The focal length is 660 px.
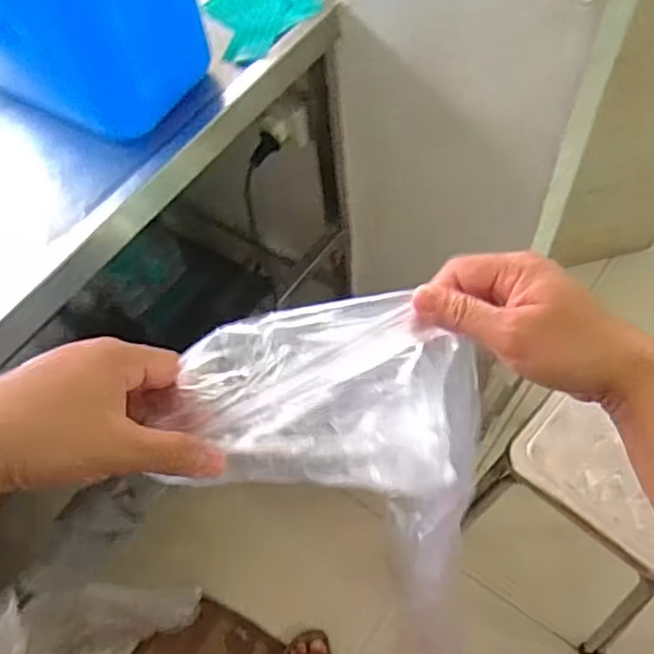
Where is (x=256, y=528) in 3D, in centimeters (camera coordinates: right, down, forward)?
(-14.6, 42.0, 135.9)

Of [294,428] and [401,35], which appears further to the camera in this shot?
[401,35]

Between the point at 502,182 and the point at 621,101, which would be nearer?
the point at 502,182

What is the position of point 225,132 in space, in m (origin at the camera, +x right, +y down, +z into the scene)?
(-0.113, -0.218, 0.768)

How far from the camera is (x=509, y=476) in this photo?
1.009 meters

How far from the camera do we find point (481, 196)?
931mm

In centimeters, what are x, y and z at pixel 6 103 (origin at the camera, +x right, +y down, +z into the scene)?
(-34.7, -24.1, 74.9)

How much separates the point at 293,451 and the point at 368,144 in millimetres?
694

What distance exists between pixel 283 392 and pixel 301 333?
47 millimetres

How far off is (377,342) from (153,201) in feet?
1.360

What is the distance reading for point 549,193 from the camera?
2.758 ft

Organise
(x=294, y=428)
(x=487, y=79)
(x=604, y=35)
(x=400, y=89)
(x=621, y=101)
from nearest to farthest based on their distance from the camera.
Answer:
(x=294, y=428) → (x=604, y=35) → (x=487, y=79) → (x=400, y=89) → (x=621, y=101)

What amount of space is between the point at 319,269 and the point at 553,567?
0.759m

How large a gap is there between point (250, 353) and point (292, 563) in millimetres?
1092

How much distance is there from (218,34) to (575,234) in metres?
0.958

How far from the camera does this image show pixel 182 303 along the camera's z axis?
1.304 meters

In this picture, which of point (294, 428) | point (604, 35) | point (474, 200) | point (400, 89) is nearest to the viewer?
point (294, 428)

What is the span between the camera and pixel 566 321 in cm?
34.2

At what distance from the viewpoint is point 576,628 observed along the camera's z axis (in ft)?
4.164

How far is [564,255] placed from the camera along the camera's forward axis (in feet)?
4.950

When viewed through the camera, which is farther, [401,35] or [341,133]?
[341,133]

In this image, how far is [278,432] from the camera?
0.398 m

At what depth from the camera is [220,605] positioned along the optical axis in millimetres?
1274
